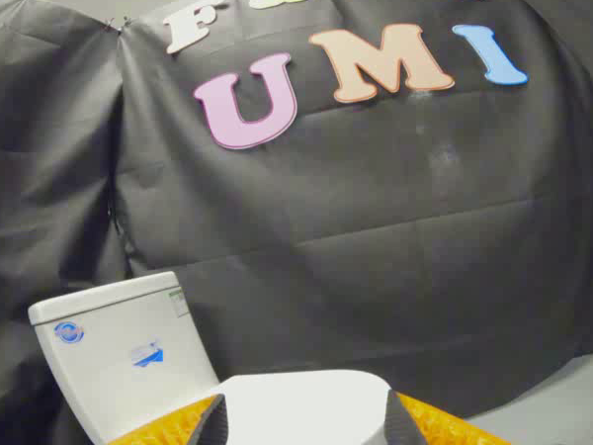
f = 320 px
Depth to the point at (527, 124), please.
29.2 in
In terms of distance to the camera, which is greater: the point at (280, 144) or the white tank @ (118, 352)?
the point at (280, 144)
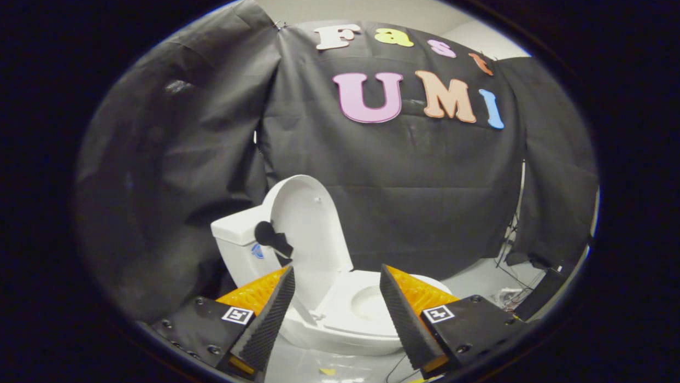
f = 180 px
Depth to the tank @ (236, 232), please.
11.4 in
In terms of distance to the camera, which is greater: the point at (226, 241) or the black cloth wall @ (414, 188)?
the black cloth wall @ (414, 188)
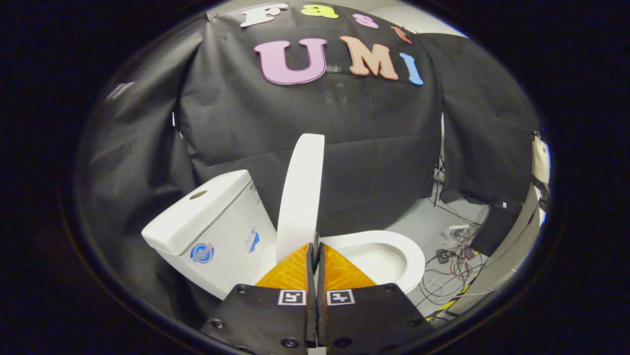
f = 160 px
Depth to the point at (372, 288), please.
2.6 in
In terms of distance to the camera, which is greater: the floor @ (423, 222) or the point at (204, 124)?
the floor @ (423, 222)
